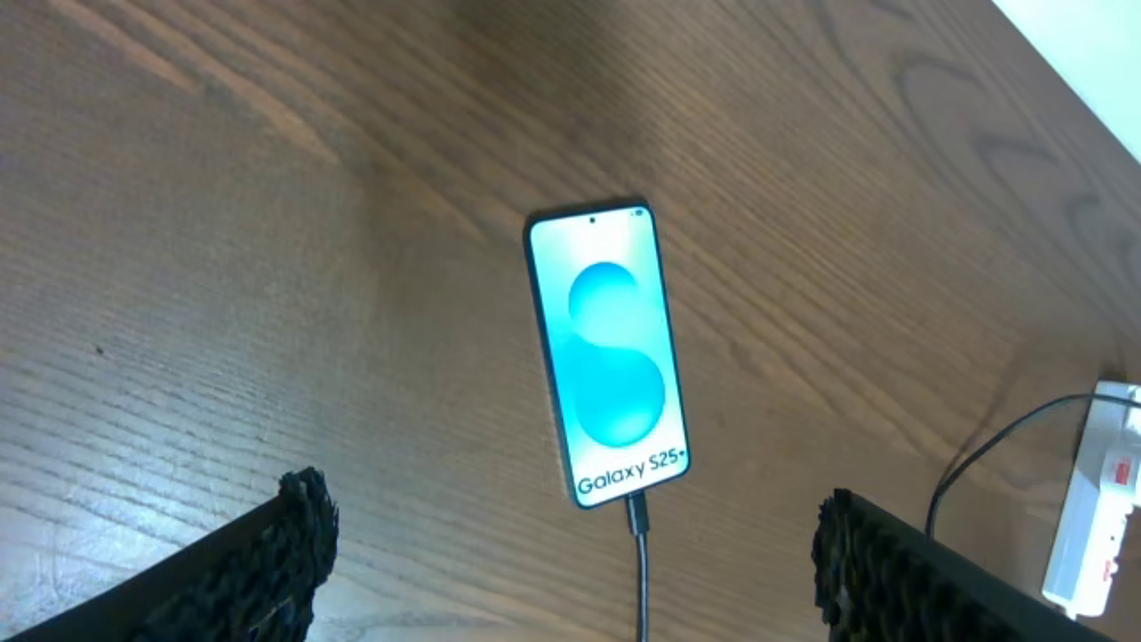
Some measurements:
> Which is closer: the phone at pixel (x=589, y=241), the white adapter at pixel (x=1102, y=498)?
I'd say the phone.
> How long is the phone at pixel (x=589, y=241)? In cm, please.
I make the phone at pixel (x=589, y=241) about 15.8 cm.
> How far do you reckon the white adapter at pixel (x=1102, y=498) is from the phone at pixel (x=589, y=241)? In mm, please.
Around 527 mm, point to point.
